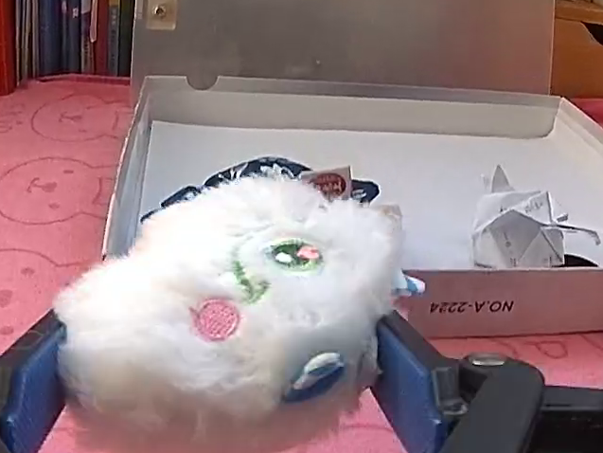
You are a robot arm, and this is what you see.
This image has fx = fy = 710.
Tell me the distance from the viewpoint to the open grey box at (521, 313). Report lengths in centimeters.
27.0
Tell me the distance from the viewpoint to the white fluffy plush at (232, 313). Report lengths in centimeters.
12.9
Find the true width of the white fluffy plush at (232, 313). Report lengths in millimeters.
59
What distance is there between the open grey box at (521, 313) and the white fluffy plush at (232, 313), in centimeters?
18.9
